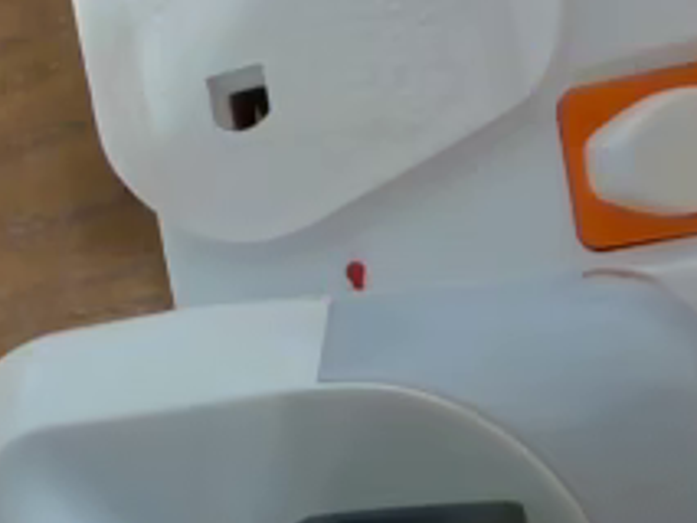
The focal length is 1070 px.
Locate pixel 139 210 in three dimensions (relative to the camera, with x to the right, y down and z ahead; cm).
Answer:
(-2.9, -0.7, 14.5)

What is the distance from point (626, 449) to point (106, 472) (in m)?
0.039

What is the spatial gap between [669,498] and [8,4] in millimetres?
114

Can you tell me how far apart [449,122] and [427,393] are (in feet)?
0.119

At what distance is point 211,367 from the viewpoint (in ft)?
0.271

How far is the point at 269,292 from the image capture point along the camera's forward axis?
11.3 cm

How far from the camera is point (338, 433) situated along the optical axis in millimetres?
78

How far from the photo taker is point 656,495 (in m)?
0.077

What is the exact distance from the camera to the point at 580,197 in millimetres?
106

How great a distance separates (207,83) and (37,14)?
5.0 centimetres

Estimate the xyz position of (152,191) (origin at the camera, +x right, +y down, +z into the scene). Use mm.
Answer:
(-21, -7, 112)

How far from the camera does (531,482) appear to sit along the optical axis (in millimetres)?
76

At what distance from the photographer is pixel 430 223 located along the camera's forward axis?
0.108 meters

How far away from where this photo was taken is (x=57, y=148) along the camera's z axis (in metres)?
0.148

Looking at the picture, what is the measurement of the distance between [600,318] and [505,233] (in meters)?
0.026

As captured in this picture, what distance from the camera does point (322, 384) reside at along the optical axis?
0.079 metres

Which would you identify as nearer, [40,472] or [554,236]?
[40,472]

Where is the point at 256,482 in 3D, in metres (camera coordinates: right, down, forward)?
(-0.007, 0.017, 0.080)

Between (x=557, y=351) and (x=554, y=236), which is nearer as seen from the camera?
(x=557, y=351)

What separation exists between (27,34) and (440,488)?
0.331 ft
